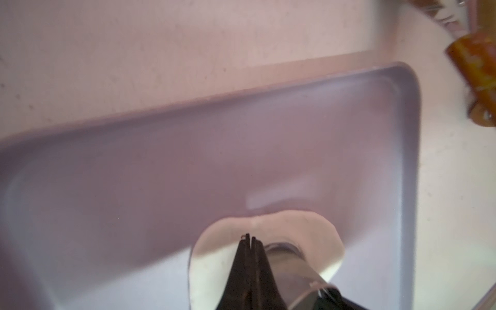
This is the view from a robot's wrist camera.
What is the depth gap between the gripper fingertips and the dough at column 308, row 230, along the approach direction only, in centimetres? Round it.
Roughly 3 centimetres ahead of the tips.
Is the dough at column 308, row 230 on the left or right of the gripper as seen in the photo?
Confirmed: right.
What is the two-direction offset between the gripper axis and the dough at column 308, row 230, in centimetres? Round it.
Shift 5 centimetres to the right and 2 centimetres down.
